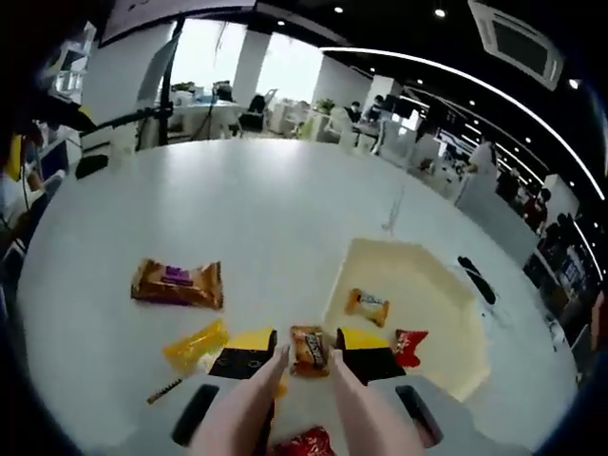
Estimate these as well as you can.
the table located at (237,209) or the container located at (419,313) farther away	the table
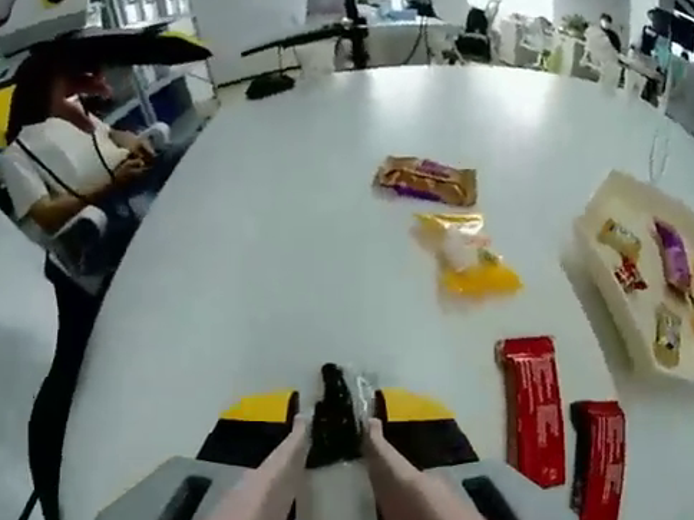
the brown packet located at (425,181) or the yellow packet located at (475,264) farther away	the brown packet
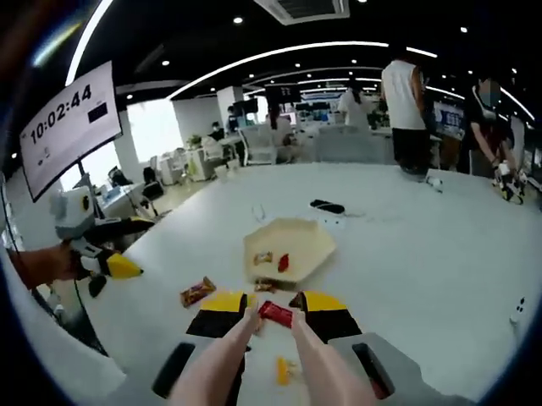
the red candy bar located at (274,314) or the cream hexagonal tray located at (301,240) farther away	the cream hexagonal tray
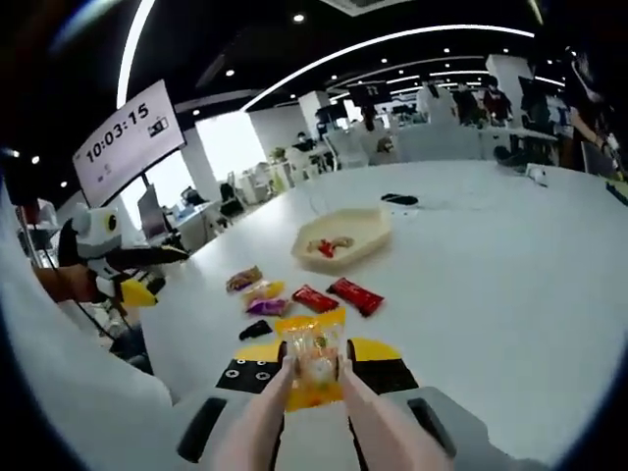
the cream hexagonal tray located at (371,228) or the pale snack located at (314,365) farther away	the cream hexagonal tray
